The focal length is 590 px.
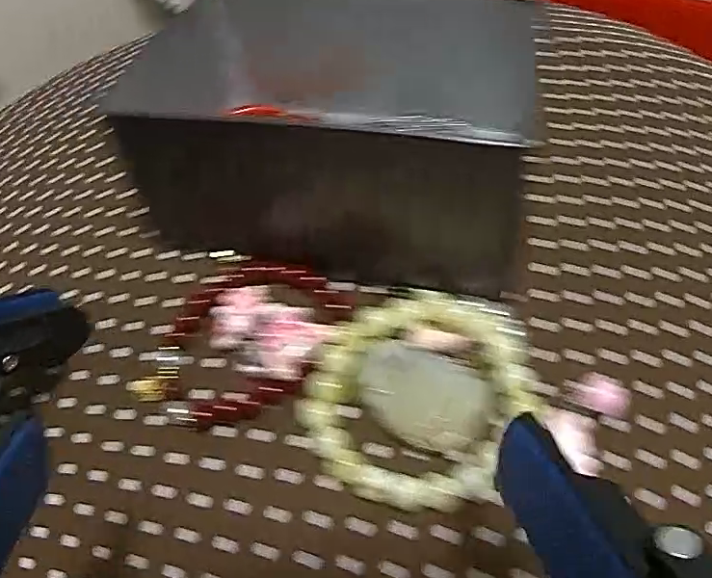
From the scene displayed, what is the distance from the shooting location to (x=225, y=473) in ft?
0.559

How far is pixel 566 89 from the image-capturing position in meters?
0.272

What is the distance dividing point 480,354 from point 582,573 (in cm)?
10.8

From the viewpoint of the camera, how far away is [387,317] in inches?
7.39

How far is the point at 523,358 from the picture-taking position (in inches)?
7.32

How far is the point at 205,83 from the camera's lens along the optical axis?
24.1cm

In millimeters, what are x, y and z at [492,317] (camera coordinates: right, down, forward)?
(44, 9, 187)

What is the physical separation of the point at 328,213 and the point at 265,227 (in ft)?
0.090

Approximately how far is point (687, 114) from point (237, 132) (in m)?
0.222

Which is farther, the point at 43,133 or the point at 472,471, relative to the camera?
the point at 43,133

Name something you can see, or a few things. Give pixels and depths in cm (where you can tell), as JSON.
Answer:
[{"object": "pale bead bracelet", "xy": [412, 400]}, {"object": "grey box", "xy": [330, 198], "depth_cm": 18.0}]

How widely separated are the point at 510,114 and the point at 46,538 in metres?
0.237

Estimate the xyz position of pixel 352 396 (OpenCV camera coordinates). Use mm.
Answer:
(-1, 33, 183)

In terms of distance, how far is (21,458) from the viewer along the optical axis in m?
0.088

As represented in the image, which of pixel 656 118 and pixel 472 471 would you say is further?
pixel 656 118

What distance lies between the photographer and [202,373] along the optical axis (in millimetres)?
193

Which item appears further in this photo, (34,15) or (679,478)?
(34,15)

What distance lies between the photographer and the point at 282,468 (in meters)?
0.170
